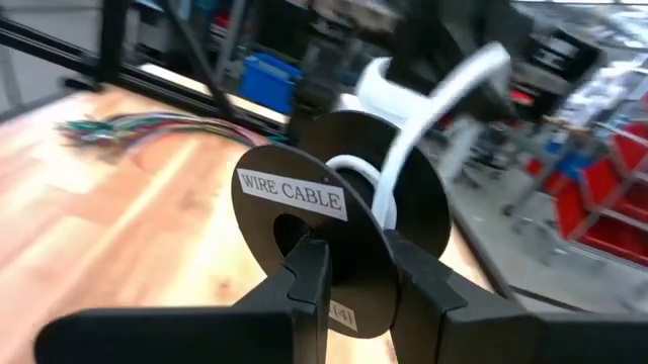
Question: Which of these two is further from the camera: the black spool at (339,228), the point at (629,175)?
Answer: the point at (629,175)

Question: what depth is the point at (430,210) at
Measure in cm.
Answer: approx. 11.5 centimetres

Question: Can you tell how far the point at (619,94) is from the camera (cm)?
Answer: approx. 268.7 centimetres

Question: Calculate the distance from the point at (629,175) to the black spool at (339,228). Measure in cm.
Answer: approx. 317.1 centimetres

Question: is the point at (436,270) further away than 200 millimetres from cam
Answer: no

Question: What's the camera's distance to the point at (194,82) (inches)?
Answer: approx. 28.6 inches

